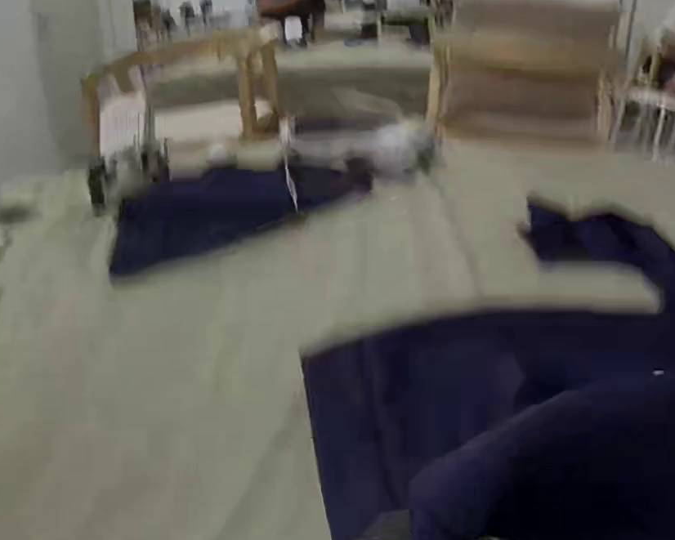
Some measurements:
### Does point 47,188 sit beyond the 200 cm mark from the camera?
no

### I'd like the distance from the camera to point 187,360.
~43.8 cm

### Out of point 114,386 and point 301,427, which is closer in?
point 301,427

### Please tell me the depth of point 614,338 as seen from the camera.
~39.6 cm

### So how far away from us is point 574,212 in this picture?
~65.2 cm

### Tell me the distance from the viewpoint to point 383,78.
~188.5 cm

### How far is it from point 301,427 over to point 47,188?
~98.0 cm

